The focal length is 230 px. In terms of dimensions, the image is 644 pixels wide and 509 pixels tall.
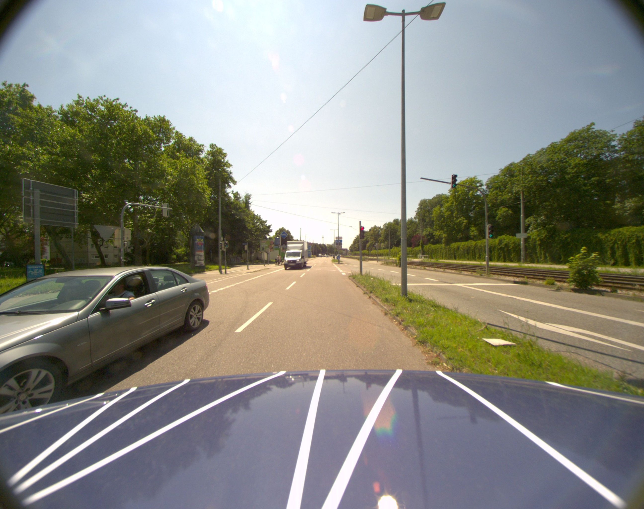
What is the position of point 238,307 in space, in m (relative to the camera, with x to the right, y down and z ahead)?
(-2.82, 1.67, 7.49)

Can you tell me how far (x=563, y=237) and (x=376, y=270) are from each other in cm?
1730

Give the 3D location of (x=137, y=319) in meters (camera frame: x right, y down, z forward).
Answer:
(-2.80, 0.93, 3.40)

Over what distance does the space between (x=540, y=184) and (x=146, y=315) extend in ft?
101

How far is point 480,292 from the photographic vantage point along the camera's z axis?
956 cm

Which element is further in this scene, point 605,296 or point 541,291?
point 541,291

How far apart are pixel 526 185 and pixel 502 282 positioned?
1708 cm

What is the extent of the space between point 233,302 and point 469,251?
121 ft

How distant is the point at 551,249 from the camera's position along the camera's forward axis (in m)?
21.9

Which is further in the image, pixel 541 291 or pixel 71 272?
pixel 71 272

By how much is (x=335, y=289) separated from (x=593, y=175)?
2908 centimetres

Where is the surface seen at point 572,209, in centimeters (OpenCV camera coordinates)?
(2362, -450, 2147)

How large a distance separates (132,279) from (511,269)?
86.4 ft

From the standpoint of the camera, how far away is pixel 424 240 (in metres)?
56.1

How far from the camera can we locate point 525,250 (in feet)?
81.2

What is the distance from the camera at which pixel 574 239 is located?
787 inches

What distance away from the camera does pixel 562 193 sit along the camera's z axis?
2047 centimetres

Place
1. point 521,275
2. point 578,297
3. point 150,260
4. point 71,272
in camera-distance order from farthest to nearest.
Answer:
point 150,260, point 71,272, point 521,275, point 578,297

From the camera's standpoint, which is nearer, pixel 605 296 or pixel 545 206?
pixel 605 296

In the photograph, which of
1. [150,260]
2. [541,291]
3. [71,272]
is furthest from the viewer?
[150,260]

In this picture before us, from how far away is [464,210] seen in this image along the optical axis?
40.3 m

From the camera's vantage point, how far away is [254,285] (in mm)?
12989

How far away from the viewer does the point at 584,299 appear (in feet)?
26.2
